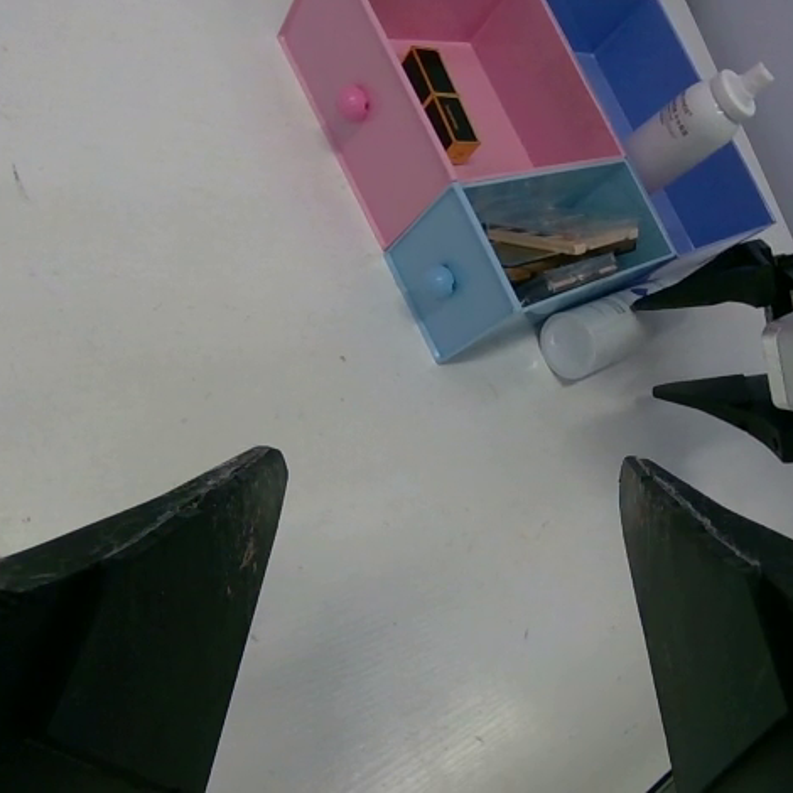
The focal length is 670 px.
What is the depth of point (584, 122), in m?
0.45
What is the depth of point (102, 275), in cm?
29.1
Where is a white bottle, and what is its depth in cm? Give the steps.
Pixel: (704, 117)
Opposite edges: (681, 93), (719, 147)
Size in pixels = sqrt((719 - 681)**2 + (147 - 93)**2) = 66 px
Actual size ~ 4.3 cm
Distance from the camera = focal length * actual size / size in pixels = 670 * 4.3 / 66 = 43.7 cm
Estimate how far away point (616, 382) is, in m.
0.48
